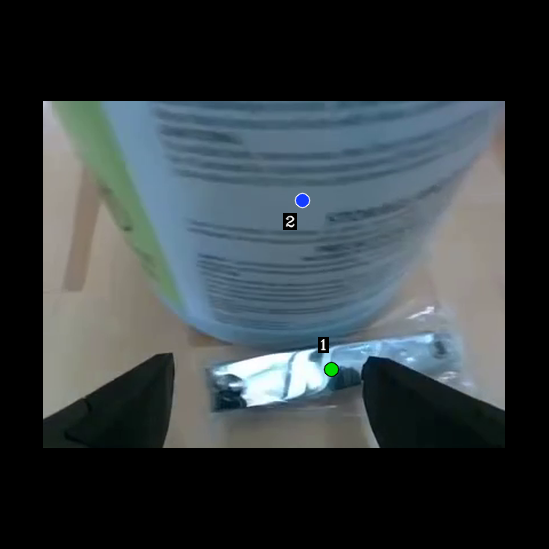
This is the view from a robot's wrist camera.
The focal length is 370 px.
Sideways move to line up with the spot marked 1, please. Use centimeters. right by 2.2 cm
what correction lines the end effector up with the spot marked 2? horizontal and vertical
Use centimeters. right by 0.2 cm and up by 5.0 cm
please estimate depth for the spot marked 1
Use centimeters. 12.0 cm
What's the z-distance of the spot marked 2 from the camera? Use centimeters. 6.6 cm
